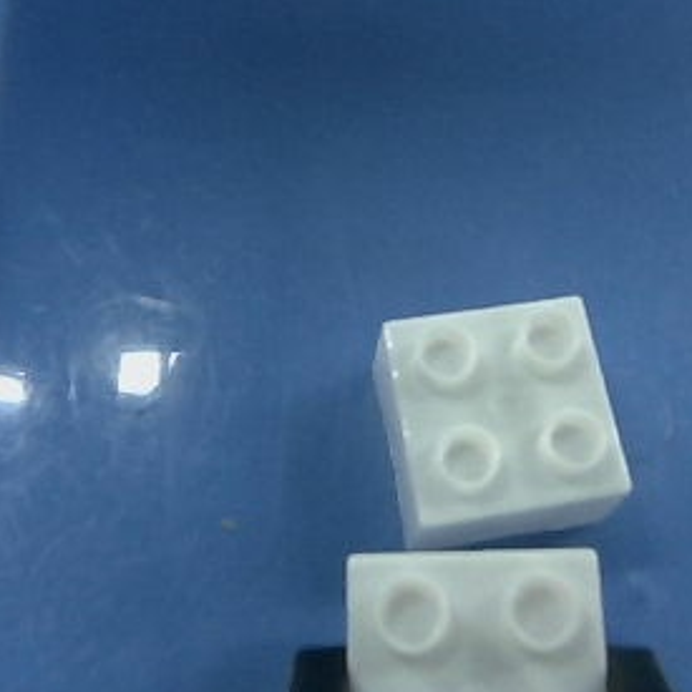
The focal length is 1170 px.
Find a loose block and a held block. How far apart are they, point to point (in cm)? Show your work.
Loose block: pixel (502, 416), depth ≈ 17.3 cm
Held block: pixel (481, 685), depth ≈ 14.4 cm
Offset in the image plane ≈ 3.1 cm
Depth offset = 17.3 − 14.4 = 2.9 cm
Straight-line distance = √(offset in the image plane² + depth offset²) = √(3.1² + 2.9²) = 4.2 cm
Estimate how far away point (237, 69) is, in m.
0.218
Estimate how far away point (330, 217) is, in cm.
20.7
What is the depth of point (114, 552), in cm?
18.0
